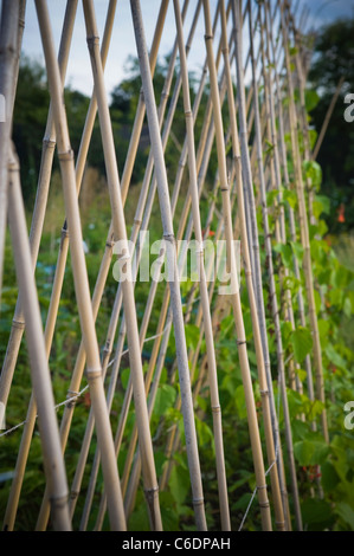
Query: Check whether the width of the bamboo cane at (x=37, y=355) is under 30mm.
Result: yes
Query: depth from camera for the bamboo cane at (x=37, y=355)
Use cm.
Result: approx. 81cm
